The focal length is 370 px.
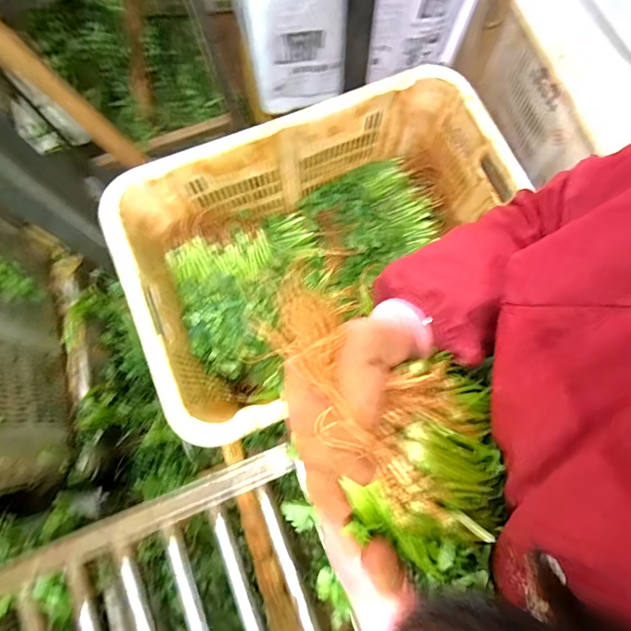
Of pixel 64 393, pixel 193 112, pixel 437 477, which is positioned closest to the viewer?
pixel 437 477

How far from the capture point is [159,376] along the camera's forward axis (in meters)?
0.57

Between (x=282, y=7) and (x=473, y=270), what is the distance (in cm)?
71.4

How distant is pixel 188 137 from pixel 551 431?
1.23 meters

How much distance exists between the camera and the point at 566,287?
0.19 metres

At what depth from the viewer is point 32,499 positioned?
0.77m

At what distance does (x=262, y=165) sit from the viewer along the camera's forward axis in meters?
0.75

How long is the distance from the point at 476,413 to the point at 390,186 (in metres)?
0.74

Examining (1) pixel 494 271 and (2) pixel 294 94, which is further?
(2) pixel 294 94

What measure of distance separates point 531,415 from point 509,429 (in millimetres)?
26

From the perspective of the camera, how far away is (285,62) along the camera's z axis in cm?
80.0

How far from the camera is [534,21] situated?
0.74 m

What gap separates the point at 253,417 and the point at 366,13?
0.79m

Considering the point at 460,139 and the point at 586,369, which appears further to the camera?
the point at 460,139

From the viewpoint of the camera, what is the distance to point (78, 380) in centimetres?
94.3

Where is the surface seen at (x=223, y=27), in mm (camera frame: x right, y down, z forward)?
(-364, -1141, 1482)

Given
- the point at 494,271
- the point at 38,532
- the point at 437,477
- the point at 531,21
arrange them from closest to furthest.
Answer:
1. the point at 437,477
2. the point at 494,271
3. the point at 38,532
4. the point at 531,21

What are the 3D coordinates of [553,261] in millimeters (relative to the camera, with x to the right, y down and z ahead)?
(127, -29, 200)

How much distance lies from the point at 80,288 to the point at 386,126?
0.91m

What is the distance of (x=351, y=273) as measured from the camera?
2.913ft

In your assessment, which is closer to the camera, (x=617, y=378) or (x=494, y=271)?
(x=617, y=378)

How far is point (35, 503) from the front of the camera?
0.76m

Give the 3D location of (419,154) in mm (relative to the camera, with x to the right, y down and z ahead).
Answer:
(248, -383, 889)
